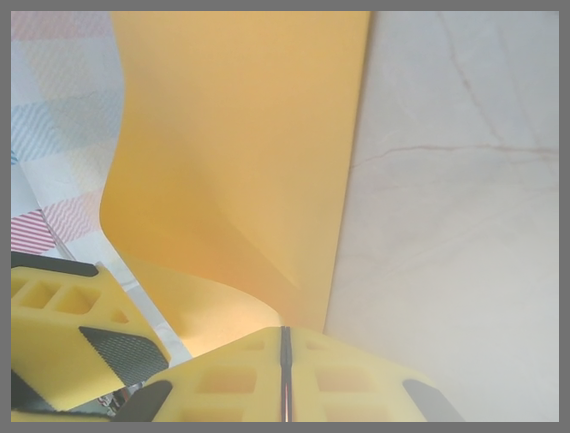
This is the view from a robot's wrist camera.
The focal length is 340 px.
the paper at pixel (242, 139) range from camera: 0.080m.
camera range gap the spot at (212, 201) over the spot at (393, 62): 0.053m.
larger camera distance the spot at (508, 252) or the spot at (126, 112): The spot at (126, 112).
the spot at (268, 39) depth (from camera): 0.063m.
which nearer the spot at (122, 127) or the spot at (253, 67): The spot at (253, 67).
